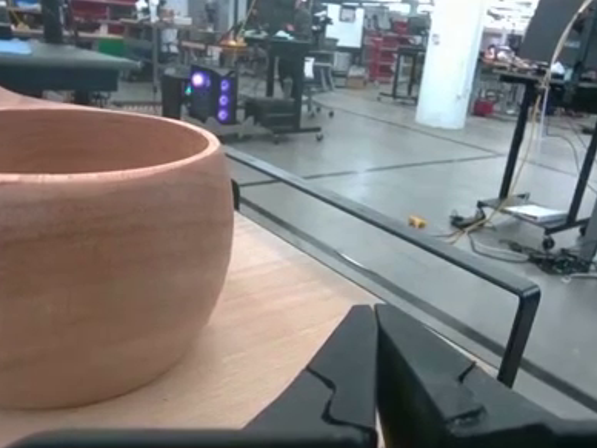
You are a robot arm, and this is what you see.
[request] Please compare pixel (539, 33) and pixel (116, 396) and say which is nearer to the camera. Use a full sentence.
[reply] When pixel (539, 33) and pixel (116, 396) are compared by distance to the camera, the closer is pixel (116, 396).
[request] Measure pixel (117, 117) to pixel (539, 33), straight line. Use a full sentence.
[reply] The estimated distance from pixel (539, 33) to pixel (117, 117) is 328.0 centimeters.
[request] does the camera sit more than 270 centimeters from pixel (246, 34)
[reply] yes
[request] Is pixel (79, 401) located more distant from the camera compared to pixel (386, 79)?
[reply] no
